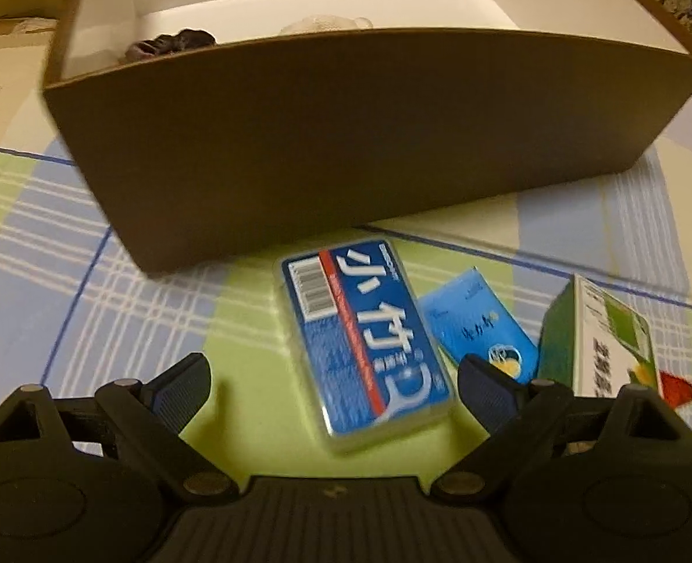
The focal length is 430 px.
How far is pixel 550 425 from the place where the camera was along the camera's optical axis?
7.8 cm

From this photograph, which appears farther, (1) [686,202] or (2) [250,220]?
(1) [686,202]

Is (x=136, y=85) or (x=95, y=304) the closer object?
(x=136, y=85)

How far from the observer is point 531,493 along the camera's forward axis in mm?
57

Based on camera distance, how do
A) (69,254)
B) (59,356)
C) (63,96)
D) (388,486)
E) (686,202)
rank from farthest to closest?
1. (686,202)
2. (69,254)
3. (59,356)
4. (63,96)
5. (388,486)

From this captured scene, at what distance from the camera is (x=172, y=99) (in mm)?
107

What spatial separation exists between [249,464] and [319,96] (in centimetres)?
14.3

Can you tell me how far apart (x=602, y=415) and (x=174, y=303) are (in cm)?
17.7

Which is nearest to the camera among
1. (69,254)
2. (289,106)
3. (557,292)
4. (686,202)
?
(289,106)

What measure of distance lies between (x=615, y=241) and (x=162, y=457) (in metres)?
0.274

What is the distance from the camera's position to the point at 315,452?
0.171m

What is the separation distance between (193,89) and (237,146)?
0.099ft

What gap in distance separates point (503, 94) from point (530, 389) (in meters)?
0.112

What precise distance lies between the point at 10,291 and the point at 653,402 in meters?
0.266

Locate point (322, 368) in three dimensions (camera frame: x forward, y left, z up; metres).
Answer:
(0.158, 0.009, -0.032)

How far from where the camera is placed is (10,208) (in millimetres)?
197

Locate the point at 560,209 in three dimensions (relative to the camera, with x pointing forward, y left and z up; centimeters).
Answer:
(24.4, -13.3, 4.3)

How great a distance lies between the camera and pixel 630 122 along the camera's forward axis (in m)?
0.203

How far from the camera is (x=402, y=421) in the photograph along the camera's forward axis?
0.514ft

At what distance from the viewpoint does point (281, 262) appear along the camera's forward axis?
17.7 cm

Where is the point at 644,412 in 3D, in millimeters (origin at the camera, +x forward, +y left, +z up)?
(79, -68, -31)

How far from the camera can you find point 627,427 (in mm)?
72

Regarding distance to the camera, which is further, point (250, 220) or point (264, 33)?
point (264, 33)
